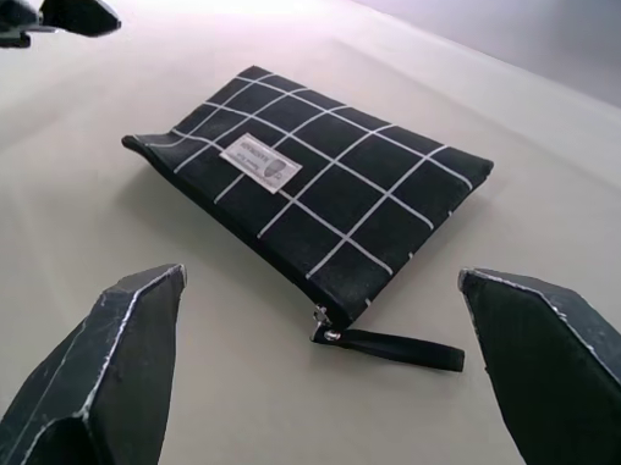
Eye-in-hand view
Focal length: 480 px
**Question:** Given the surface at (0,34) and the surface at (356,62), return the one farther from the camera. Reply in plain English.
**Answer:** It would be the surface at (356,62).

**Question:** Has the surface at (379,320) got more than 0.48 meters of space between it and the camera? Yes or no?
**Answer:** no

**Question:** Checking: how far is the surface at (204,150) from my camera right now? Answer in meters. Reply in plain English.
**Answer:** Looks like 0.331 meters.

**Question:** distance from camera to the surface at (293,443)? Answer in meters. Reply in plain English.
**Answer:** 0.222 meters.

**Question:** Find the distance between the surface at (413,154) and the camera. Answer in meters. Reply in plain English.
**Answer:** The camera is 0.295 meters from the surface at (413,154).

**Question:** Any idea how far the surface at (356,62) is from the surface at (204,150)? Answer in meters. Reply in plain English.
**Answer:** 0.172 meters or so.

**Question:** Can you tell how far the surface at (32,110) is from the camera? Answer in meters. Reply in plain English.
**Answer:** The surface at (32,110) sits about 0.467 meters away.

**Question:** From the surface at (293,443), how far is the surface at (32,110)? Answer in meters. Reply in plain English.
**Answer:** My estimate is 0.427 meters.

